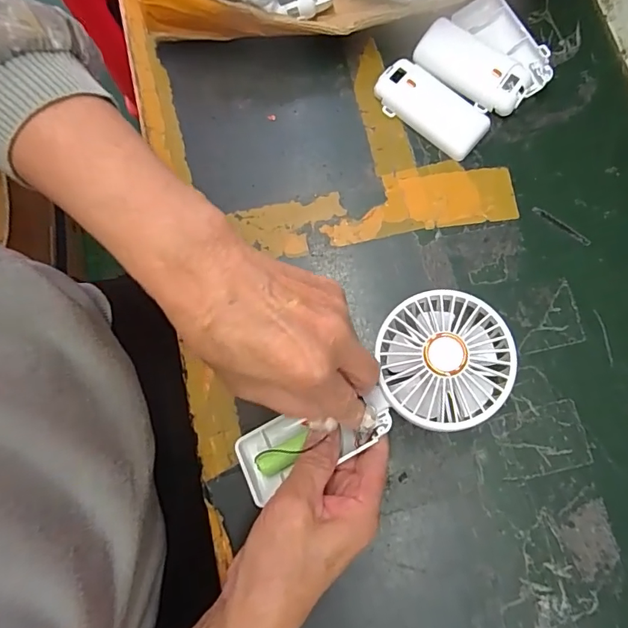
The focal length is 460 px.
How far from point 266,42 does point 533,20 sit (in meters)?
0.229

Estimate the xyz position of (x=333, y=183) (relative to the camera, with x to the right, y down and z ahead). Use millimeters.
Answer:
(19, -104, 358)

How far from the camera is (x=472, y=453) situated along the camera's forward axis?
1.023ft

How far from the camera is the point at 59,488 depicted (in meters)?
0.248

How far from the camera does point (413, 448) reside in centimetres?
32.0

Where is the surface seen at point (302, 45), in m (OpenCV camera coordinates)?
(-0.006, -0.225, 0.378)

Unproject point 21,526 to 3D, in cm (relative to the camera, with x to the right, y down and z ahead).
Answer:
(-12.0, 8.9, 22.9)

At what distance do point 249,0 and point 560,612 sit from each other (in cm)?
46.9

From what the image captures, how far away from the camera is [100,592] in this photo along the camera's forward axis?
0.846 ft

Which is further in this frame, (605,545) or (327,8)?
(327,8)

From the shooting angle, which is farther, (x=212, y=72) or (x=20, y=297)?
(x=212, y=72)

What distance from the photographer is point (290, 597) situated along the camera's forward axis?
0.242m

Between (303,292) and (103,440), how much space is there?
0.135 meters

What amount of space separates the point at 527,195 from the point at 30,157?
1.041ft

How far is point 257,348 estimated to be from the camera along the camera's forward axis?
22.8 centimetres

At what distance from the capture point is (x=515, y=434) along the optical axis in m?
0.310

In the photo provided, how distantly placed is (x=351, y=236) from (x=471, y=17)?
21.4 centimetres

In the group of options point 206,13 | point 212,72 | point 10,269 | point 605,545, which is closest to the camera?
point 10,269

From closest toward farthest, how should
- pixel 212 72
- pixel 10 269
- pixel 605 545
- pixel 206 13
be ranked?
pixel 10 269 < pixel 605 545 < pixel 206 13 < pixel 212 72

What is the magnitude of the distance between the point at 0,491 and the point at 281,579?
0.422ft

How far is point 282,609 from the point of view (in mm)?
240

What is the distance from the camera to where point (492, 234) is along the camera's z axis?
1.101ft

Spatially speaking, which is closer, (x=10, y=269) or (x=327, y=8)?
(x=10, y=269)
